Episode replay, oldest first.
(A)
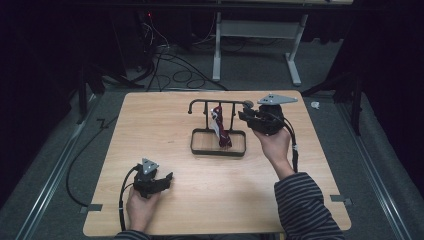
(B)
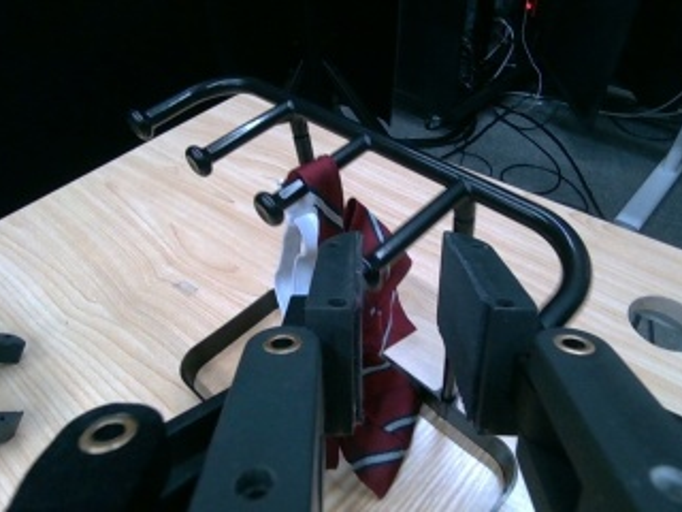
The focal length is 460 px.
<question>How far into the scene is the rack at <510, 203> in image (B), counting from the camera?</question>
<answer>about 0.141 meters</answer>
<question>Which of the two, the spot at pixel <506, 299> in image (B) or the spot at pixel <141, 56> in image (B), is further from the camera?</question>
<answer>the spot at pixel <141, 56> in image (B)</answer>
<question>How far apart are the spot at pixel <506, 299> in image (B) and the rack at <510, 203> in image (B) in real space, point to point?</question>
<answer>about 0.074 meters</answer>
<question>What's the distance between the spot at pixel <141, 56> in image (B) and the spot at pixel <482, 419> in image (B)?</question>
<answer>about 1.255 meters</answer>
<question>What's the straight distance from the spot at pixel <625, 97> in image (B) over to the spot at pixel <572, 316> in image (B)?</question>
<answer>about 2.032 meters</answer>
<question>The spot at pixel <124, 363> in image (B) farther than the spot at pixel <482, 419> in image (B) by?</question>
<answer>about 0.262 meters</answer>
